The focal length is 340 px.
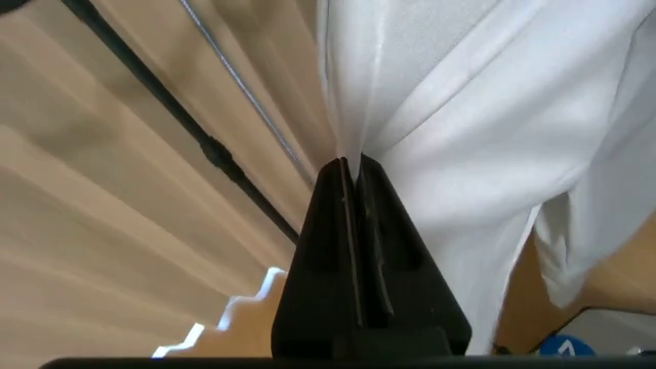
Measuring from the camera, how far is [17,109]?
0.56 metres

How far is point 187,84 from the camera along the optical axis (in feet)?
2.16

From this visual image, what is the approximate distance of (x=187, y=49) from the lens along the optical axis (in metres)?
0.61

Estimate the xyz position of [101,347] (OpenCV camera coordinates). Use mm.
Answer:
(-686, 502, 1017)

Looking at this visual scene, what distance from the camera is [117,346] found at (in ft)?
3.45

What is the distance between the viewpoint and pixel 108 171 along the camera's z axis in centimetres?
70.0

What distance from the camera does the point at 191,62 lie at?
2.074ft

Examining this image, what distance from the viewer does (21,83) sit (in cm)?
53.9

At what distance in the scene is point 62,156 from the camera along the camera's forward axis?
0.63 metres

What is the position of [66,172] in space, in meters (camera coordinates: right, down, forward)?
(-0.514, -0.024, 0.657)

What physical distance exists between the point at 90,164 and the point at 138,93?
186mm

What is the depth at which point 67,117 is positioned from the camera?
600 millimetres

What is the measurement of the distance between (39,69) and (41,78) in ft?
0.05

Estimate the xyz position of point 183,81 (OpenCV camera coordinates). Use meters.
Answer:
(-0.276, -0.203, 0.653)

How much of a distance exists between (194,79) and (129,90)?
11.7cm
